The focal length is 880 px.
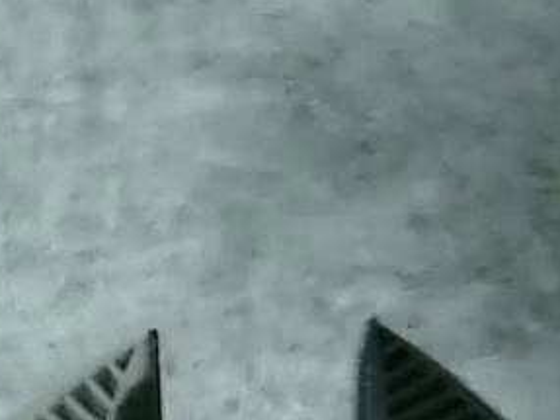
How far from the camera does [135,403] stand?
11.0cm

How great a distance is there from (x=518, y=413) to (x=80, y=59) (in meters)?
0.111

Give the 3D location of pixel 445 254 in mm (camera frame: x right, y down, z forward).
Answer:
(32, 9, 173)

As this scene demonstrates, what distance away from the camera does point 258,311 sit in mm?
177

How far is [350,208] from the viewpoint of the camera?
0.173 metres

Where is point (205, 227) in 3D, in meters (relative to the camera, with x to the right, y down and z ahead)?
(-0.015, 0.004, 0.176)

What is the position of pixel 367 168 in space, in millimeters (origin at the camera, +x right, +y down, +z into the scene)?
(17, -8, 172)

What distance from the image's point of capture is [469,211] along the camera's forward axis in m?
0.172

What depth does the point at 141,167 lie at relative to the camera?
175 mm

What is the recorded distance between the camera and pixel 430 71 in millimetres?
169

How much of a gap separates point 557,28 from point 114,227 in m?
0.094

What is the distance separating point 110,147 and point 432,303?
7.1 centimetres

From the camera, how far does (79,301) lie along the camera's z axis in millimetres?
179

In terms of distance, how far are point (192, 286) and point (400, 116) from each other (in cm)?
5.3

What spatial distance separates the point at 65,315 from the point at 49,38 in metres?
0.056

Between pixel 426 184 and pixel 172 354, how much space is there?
61mm

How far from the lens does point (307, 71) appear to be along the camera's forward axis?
0.171 meters

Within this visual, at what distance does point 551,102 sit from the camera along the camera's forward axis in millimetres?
169
